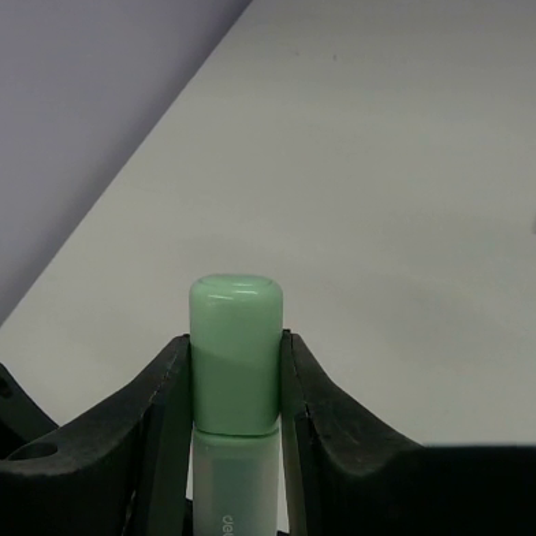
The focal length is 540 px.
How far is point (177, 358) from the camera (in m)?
0.12
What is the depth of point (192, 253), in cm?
47.1
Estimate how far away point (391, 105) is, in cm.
45.1
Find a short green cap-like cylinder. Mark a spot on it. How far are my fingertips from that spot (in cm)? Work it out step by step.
Where the fingertips would meet: at (238, 350), depth ≈ 14.9 cm
Short green cap-like cylinder: at (234, 306), depth ≈ 13.7 cm
Forward = object depth − fingertip depth = 13.7 − 14.9 = -1.2 cm
Right of the fingertips ≈ 0.0 cm
Down from the fingertips ≈ -1.2 cm
Straight-line distance = √(forward² + right² + down²) = √((-1.2)² + 0.0² + (-1.2)²) = 1.7 cm
